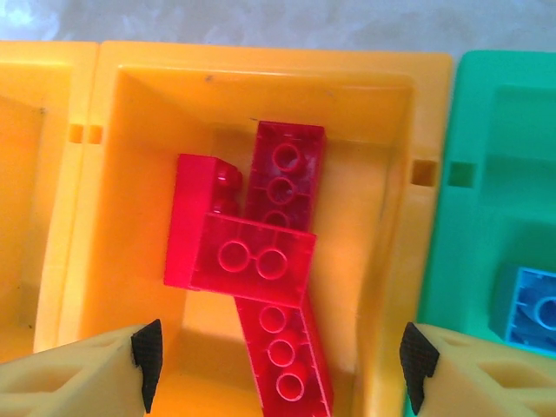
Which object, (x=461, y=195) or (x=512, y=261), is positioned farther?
(x=512, y=261)

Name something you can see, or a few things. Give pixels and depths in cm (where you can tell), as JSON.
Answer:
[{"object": "blue lego", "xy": [530, 307], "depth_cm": 13.7}, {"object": "green bin", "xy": [486, 174]}]

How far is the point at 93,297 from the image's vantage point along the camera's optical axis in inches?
4.89

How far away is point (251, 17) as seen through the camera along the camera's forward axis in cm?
19.2

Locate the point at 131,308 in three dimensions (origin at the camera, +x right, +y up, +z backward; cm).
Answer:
(-6.4, -4.2, -14.8)

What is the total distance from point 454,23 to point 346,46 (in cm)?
5.3

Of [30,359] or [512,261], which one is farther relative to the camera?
[512,261]

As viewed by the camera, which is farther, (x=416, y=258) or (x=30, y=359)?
(x=416, y=258)

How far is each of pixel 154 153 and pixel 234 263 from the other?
2.31 inches

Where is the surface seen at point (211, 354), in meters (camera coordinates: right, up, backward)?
(-0.037, -0.080, -0.191)

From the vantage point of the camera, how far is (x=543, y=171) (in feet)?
0.506

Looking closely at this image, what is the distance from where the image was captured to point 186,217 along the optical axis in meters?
0.163

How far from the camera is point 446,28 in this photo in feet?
0.550

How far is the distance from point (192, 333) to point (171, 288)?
0.034 meters

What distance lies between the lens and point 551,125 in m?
0.117

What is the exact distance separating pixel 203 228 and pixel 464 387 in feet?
0.345

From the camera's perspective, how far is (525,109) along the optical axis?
0.349 ft

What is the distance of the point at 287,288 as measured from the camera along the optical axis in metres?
0.144
